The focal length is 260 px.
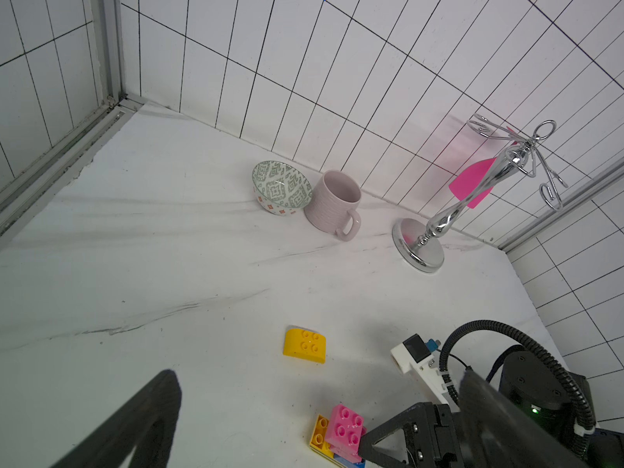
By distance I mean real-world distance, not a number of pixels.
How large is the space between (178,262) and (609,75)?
895 mm

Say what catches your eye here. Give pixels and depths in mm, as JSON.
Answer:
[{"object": "rounded yellow brick", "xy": [304, 345], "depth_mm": 365}]

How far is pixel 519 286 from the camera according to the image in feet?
2.55

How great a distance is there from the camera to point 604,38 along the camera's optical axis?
485 millimetres

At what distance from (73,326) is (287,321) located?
244 mm

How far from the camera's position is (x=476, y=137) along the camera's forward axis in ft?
2.04

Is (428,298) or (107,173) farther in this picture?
(428,298)

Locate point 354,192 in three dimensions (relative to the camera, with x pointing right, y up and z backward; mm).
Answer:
(88, 77, -527)

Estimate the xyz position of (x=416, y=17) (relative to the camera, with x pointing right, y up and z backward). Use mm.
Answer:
(189, 365, -470)

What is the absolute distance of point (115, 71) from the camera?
0.53 metres

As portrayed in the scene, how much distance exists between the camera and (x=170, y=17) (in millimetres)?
480

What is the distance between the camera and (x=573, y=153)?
2.142 feet

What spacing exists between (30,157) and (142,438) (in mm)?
519

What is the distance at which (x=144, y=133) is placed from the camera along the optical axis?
0.48m

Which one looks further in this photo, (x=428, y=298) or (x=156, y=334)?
(x=428, y=298)

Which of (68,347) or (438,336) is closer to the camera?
(68,347)

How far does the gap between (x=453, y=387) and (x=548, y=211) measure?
77.6 cm

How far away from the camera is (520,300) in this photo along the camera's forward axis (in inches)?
28.83
